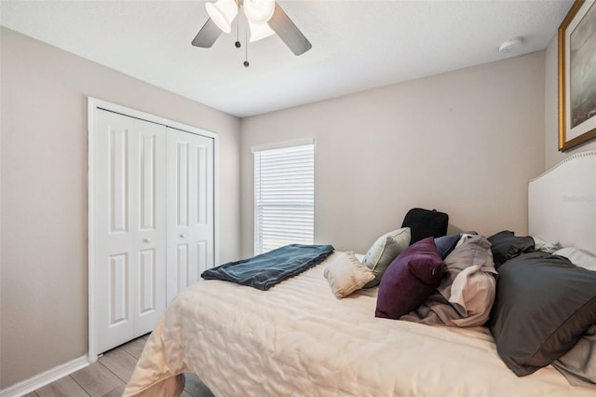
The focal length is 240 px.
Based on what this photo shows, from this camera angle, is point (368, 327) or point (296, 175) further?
point (296, 175)

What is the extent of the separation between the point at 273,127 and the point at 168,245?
1996 millimetres

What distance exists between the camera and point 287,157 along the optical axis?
10.7ft

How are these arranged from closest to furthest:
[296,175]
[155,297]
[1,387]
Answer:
[1,387], [155,297], [296,175]

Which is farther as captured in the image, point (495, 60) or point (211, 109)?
point (211, 109)

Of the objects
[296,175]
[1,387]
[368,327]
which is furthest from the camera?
[296,175]

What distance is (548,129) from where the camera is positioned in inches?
74.6

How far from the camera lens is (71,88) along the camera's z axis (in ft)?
6.59

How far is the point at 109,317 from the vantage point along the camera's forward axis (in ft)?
7.22

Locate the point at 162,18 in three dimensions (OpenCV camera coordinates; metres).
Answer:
(-0.90, -1.20, 1.60)

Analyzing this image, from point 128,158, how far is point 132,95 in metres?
0.64

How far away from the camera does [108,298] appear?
7.20 ft

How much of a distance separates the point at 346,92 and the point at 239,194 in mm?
2058

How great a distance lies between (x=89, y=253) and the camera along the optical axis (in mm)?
2066

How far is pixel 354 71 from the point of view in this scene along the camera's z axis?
7.52 feet

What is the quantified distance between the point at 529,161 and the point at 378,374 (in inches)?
86.1

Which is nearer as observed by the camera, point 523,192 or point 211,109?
point 523,192

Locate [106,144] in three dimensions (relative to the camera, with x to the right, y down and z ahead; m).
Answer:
(-1.75, -0.49, 2.20)

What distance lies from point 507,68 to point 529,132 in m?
0.58

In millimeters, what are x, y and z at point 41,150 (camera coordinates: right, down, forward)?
(-1985, -371, 1860)

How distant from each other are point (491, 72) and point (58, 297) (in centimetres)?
409

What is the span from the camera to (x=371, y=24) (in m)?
1.66

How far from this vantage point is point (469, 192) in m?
2.20
